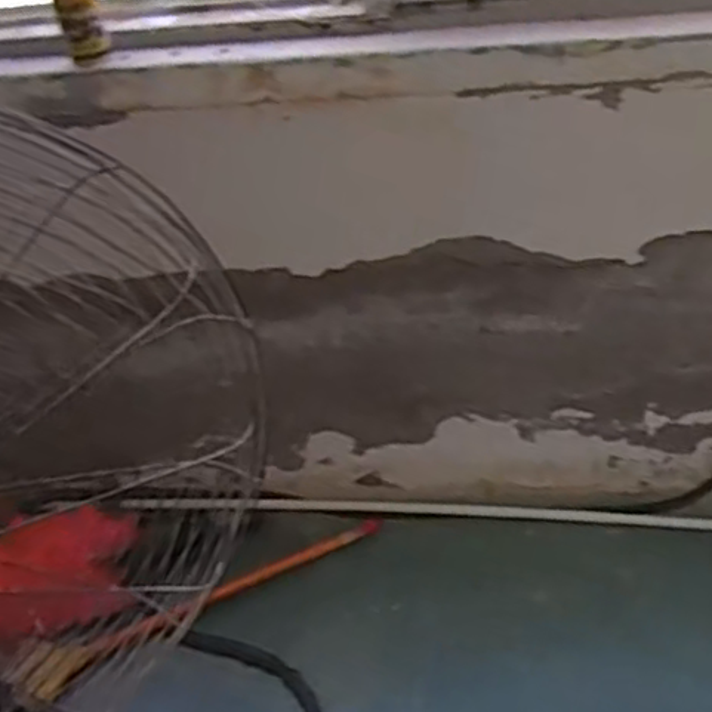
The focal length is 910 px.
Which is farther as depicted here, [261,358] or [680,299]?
[261,358]

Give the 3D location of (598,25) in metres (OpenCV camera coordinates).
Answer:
(0.379, -0.516, 1.399)

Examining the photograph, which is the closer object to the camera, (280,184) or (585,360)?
(280,184)

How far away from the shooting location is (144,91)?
1.381 m

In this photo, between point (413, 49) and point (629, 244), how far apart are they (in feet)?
1.583

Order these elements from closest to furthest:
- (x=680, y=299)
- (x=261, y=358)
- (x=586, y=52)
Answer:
(x=586, y=52) < (x=680, y=299) < (x=261, y=358)

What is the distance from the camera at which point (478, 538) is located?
1.864 metres

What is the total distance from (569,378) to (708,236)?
1.279 ft

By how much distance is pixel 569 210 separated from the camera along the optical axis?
1.459 m

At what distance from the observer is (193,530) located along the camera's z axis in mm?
1939

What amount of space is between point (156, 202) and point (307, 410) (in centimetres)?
119.6

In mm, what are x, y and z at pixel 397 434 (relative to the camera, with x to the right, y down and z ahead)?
(86, 161, 1873)

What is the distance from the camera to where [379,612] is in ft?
5.815

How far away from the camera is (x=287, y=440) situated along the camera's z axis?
6.165ft

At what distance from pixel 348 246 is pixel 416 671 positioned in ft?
2.593

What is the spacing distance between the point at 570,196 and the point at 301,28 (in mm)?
492

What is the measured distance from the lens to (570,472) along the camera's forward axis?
6.072 feet

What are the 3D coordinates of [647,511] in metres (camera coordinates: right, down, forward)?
(0.595, 0.318, 1.829)

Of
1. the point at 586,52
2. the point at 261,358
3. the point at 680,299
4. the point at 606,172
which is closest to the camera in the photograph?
the point at 586,52

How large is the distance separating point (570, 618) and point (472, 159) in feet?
2.927

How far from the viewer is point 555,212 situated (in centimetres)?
146.6

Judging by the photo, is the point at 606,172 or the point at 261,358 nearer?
the point at 606,172

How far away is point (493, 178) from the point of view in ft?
4.759
